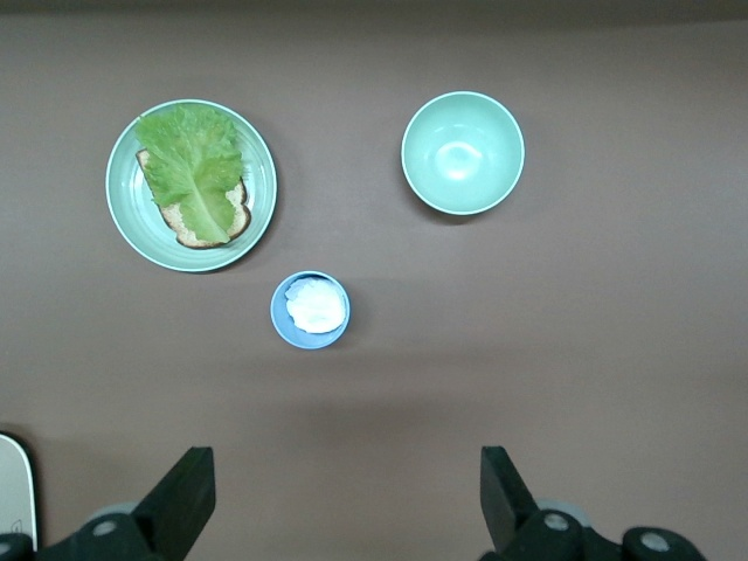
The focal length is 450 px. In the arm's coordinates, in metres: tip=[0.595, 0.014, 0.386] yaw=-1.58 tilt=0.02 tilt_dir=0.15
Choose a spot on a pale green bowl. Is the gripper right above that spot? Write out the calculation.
Pale green bowl: pixel (463, 143)
Where the gripper would land: (370, 313)
Offset right in the picture ~ 0.113 m
Offset up in the picture ~ 0.200 m
Picture right, in the arm's axes = (cos(yaw), sin(yaw)) = (cos(-1.58), sin(-1.58)) = (-0.009, -1.000)
Picture up, in the arm's axes = (-sin(yaw), cos(yaw)) = (1.000, -0.009)
Move = offset right * picture right + offset up * picture up = 0.113 * (-0.009, -1.000) + 0.200 * (1.000, -0.009) = (0.199, -0.115) m
Target = tip + move = (0.595, 0.014) + (0.199, -0.115) = (0.794, -0.101) m
Length of the move = sqrt(0.199**2 + (-0.115)**2) = 0.230 m
Lined up (within 0.02 m)? 0.230 >= 0.02, so no
